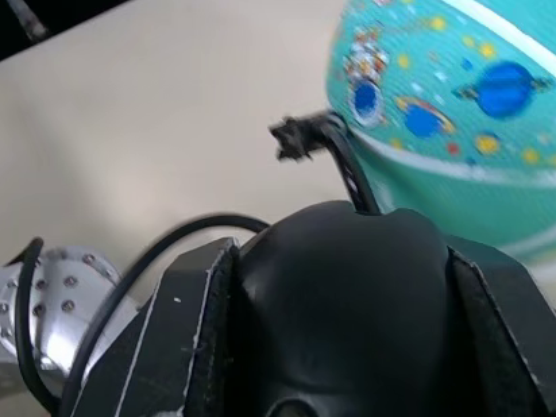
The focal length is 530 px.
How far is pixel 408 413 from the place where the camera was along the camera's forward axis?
64 mm

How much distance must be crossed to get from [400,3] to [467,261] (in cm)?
15.2

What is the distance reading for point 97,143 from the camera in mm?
453

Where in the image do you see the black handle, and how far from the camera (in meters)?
[338,320], 0.070 meters

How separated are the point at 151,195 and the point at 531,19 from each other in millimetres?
280

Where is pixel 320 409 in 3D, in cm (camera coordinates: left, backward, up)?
(-0.5, -6.5, -2.5)

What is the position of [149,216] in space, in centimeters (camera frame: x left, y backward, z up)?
(9.0, -37.0, -0.6)

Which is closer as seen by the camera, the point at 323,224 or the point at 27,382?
the point at 323,224

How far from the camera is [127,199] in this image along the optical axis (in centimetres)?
39.0

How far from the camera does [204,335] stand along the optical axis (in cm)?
6.5

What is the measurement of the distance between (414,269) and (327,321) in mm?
16

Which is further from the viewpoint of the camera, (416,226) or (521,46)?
(521,46)

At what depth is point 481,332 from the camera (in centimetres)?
6.9

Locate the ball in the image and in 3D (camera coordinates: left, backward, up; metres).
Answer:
[520, 61], at (-0.083, -0.179, 0.050)

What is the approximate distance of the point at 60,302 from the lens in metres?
0.224

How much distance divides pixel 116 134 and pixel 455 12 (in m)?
0.337

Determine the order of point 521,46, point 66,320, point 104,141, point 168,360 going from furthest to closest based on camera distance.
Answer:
point 104,141 → point 66,320 → point 521,46 → point 168,360

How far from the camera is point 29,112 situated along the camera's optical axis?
526 mm

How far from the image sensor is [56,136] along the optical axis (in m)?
0.480
